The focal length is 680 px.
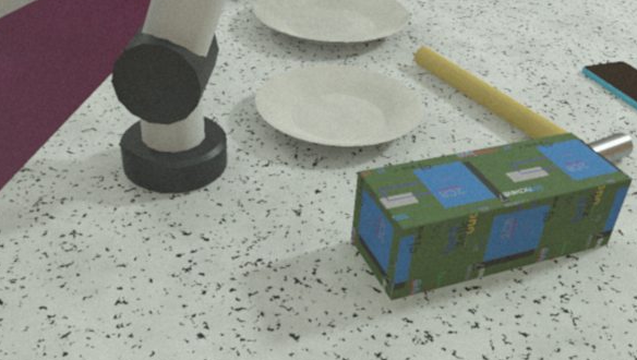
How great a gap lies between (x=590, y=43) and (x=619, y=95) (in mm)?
170

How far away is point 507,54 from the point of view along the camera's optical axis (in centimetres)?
92.5

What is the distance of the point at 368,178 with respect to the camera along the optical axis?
0.536 metres

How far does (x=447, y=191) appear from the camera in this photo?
0.527 metres

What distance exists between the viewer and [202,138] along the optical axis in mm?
637

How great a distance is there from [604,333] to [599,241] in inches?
4.06

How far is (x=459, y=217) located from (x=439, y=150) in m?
0.220

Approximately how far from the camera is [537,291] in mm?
545

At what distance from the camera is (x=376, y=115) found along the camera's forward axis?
75.9cm

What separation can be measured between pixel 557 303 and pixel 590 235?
0.080 m

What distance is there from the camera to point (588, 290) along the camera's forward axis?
1.801 feet

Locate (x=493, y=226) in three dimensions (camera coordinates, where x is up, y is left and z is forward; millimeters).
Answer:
(-36, -134, 523)

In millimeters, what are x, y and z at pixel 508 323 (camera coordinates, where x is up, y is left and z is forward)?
(-108, -144, 515)

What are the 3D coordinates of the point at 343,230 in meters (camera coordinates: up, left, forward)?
(-0.044, -0.021, 0.595)

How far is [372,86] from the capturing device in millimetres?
795

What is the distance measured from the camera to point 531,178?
1.798ft
